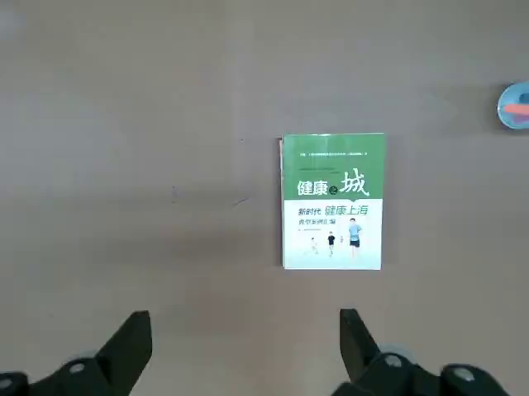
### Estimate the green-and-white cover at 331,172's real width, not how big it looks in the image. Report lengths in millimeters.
174 mm

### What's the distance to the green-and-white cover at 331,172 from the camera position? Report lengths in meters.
0.553 m

